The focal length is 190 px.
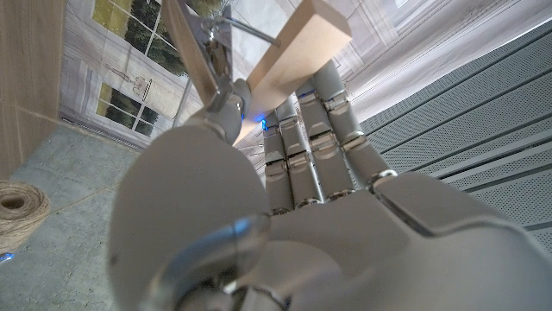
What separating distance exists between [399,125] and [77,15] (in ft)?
5.296

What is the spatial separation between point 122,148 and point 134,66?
46.2cm

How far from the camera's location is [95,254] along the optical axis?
68.9cm

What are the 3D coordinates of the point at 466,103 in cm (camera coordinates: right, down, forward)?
(113.7, -30.6, 112.5)

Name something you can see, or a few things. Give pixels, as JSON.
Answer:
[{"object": "hanger", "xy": [293, 48]}]

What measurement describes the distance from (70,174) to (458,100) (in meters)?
1.978

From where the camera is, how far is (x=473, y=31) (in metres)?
0.470

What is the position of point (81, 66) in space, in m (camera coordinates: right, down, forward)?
(-0.587, -0.264, 0.593)

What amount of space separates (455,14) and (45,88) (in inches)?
43.68

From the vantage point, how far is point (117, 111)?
0.720 m

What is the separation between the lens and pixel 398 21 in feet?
1.541

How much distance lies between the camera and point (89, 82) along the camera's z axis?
63.3 cm

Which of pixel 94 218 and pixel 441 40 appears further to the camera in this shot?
pixel 94 218

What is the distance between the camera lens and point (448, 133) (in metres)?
1.125

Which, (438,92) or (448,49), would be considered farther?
(438,92)

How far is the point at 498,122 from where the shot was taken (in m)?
0.992

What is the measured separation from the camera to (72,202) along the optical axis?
0.709 m

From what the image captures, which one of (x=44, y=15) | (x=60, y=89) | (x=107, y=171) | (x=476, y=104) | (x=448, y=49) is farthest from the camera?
(x=476, y=104)
